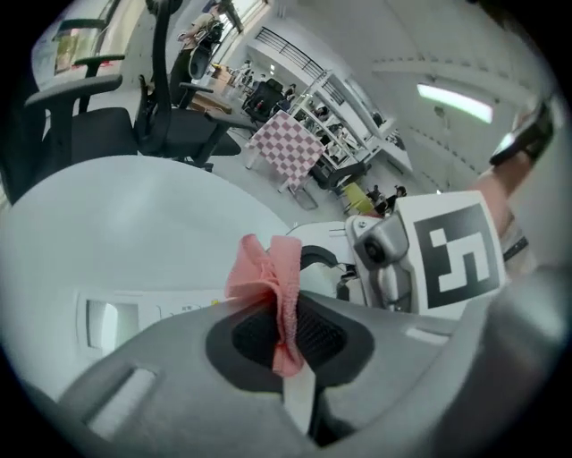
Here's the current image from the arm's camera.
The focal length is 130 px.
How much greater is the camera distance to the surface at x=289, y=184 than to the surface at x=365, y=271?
1530 millimeters.
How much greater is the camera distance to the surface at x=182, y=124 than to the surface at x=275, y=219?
249 millimeters.
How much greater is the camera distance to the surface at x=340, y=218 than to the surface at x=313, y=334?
2701 millimeters.
